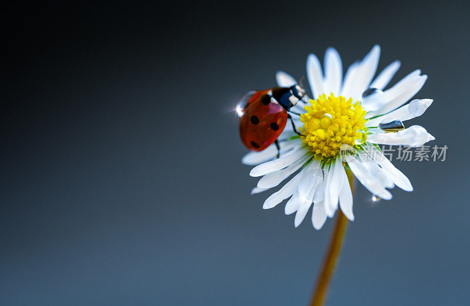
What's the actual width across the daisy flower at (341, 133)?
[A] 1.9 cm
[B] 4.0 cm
A
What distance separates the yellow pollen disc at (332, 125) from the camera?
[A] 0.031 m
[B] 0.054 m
B
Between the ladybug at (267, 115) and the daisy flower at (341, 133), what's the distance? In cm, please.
0.7 cm
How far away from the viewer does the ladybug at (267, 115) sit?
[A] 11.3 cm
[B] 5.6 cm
B
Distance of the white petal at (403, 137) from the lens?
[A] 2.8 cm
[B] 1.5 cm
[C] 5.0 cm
C
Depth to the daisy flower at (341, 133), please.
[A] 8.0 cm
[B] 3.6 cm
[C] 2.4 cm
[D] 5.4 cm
D
